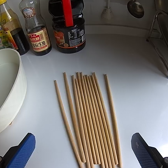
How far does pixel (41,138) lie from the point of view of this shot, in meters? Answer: Depth: 0.234 meters.
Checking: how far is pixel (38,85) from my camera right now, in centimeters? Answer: Approximately 32.3 centimeters.
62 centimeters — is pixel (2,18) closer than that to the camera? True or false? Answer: True.
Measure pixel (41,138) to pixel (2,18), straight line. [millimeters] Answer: Estimated: 391 millimeters.
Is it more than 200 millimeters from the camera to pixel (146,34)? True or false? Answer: True.
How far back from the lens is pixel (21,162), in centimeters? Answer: 6.9 centimeters.
